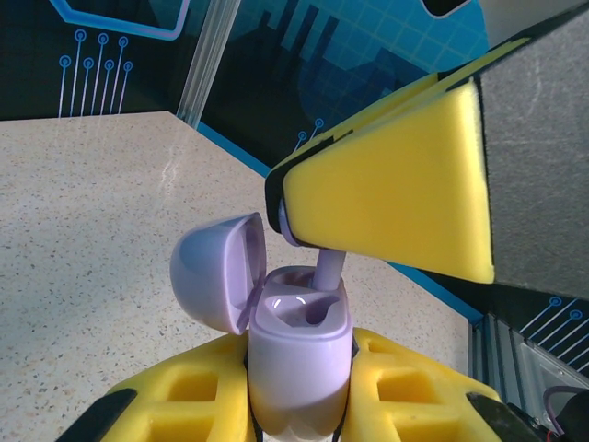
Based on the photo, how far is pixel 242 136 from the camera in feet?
2.533

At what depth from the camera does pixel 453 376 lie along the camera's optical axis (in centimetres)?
6.7

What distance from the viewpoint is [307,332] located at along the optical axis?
6.3cm

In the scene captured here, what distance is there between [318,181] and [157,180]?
50.6 centimetres

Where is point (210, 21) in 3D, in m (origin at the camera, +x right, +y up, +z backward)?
(-0.163, 0.385, -0.688)

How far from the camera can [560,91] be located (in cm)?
6.1

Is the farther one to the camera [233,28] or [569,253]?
[233,28]

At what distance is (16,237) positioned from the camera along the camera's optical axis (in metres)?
0.348

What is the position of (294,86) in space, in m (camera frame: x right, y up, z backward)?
(0.001, 0.259, -0.689)

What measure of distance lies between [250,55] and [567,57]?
725 mm

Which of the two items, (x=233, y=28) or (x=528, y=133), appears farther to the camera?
(x=233, y=28)

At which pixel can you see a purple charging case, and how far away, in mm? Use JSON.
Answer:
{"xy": [299, 354], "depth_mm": 62}

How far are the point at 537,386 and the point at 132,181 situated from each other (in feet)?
2.190

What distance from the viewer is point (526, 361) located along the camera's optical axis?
577 mm

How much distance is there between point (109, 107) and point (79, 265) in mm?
376

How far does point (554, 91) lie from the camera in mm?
61

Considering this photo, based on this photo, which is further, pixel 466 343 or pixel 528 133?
pixel 466 343

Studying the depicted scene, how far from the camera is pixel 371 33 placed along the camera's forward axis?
1.988 feet
